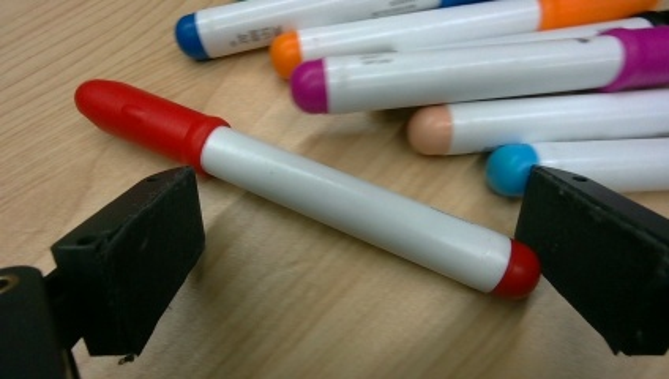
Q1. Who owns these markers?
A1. Can't tell from the photo.

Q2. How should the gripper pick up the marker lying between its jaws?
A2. Line the jaws up across the white barrel near its middle and close them gently so it doesn't roll away.

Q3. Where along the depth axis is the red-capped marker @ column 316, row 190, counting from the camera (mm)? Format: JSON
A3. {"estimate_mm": 87}

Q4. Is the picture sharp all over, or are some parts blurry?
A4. Somewhat soft, with some blurry parts.

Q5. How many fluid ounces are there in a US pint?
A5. 16 US fluid ounces.

